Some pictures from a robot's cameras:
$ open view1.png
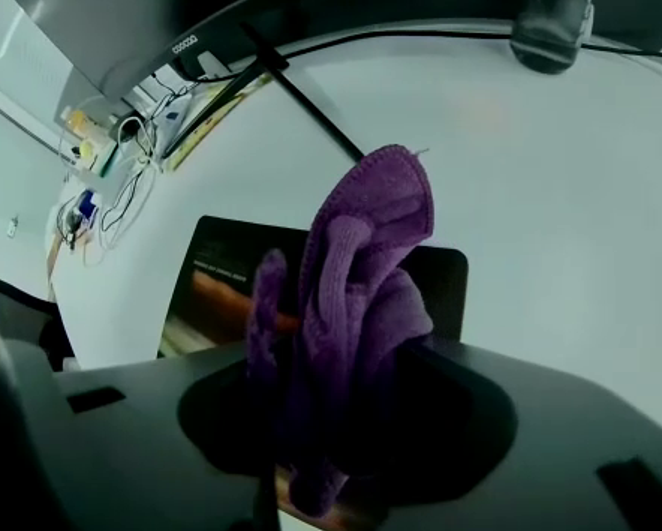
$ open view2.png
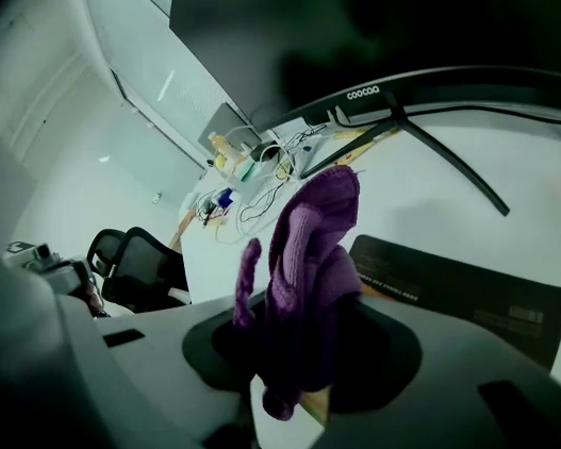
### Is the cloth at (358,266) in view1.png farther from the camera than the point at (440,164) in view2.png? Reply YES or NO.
NO

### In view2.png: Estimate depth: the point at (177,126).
48.0 inches

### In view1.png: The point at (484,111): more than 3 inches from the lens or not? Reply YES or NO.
YES

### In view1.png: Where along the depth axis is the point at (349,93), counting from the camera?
7.3 inches

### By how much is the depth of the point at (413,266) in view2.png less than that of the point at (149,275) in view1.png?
4.3 inches

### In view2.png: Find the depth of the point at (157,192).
90.2 inches

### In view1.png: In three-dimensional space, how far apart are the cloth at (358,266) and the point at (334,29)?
12.8 inches

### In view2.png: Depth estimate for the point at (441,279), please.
4.0 inches

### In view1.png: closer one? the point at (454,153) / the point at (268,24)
the point at (454,153)

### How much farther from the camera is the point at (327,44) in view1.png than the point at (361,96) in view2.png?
3.0 inches

